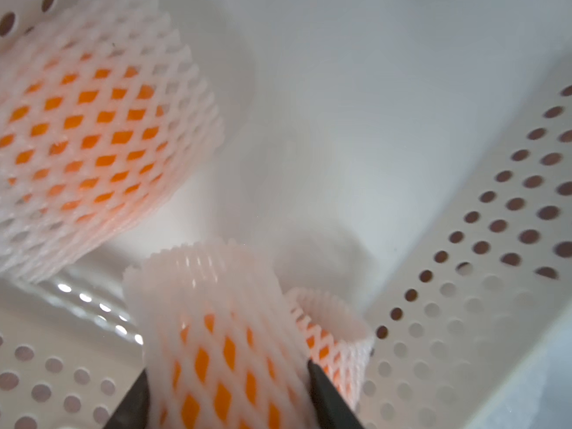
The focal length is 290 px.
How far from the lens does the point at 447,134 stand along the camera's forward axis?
0.21m

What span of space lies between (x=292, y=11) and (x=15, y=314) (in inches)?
8.20

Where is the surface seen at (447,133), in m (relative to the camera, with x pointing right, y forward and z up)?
(0.101, 0.209, 0.049)

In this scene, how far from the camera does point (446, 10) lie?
0.18 metres

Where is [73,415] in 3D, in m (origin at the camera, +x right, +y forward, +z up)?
(-0.101, 0.126, -0.090)

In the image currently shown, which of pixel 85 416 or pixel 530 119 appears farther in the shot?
pixel 530 119

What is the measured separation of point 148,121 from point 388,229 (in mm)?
167

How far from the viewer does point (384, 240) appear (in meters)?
0.21

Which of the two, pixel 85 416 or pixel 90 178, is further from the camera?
pixel 85 416

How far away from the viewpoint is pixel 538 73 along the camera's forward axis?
0.703ft

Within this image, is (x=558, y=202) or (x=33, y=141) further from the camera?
(x=558, y=202)

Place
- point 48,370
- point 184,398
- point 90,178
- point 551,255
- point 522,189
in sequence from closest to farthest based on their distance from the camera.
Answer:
point 184,398 < point 90,178 < point 48,370 < point 551,255 < point 522,189

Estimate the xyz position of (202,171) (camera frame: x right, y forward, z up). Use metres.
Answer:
(-0.046, 0.154, 0.022)

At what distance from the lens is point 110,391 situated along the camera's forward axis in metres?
0.15

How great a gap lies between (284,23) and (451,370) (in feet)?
0.61

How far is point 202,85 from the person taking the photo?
118mm

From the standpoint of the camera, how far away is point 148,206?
0.12 m

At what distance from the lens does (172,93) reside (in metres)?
0.11

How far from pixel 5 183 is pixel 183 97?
68 millimetres

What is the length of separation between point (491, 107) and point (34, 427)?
301mm

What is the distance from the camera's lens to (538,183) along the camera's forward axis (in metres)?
0.19

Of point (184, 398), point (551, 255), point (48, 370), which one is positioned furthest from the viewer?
point (551, 255)

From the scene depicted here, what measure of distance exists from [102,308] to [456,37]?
0.26m
